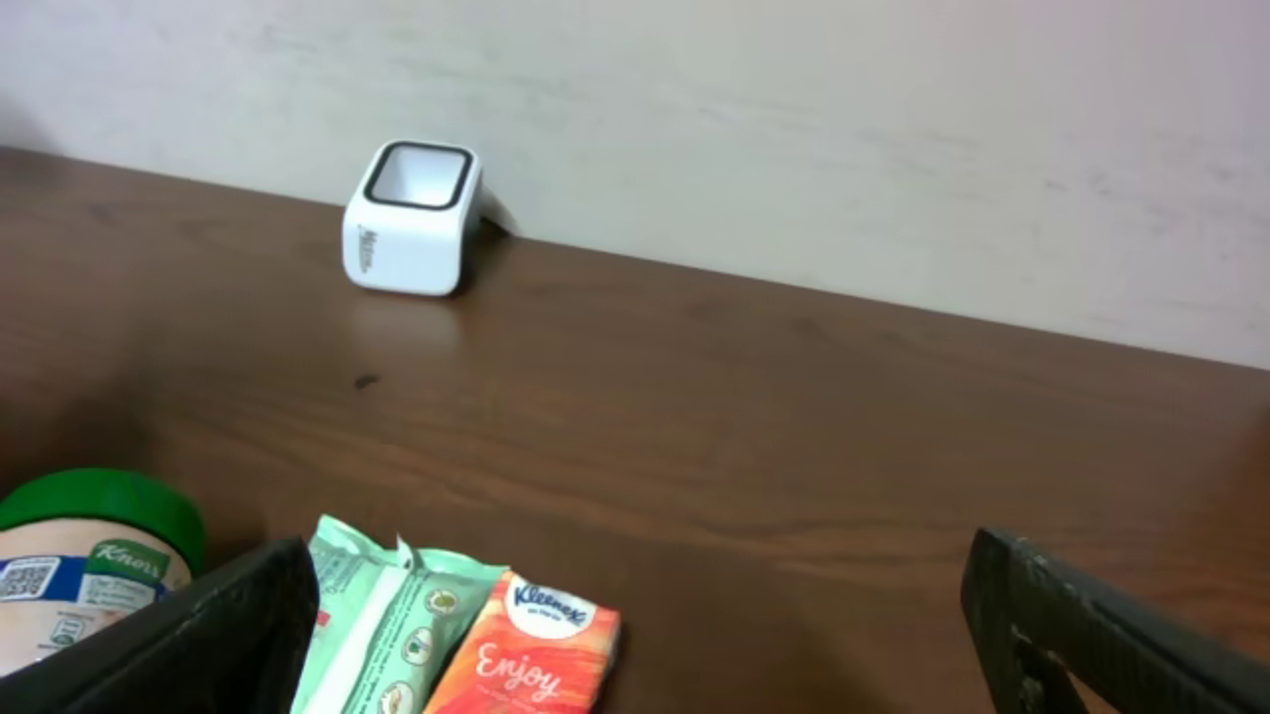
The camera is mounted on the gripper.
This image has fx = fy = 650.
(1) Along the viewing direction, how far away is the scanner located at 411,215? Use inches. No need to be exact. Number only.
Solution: 18
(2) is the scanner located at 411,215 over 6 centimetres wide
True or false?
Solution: True.
